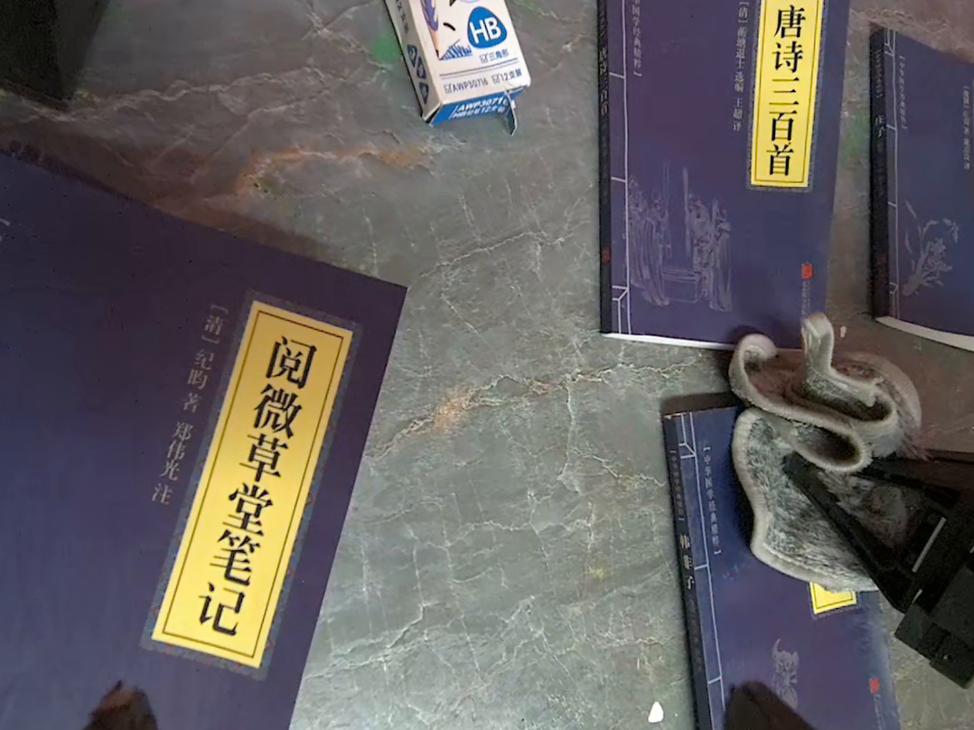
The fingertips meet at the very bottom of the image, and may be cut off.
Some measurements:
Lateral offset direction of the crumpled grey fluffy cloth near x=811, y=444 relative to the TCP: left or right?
right
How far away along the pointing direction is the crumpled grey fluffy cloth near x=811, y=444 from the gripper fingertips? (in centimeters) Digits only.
18.5
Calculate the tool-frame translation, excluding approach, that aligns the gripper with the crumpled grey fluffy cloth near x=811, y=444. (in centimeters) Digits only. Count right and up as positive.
17.8, -7.4
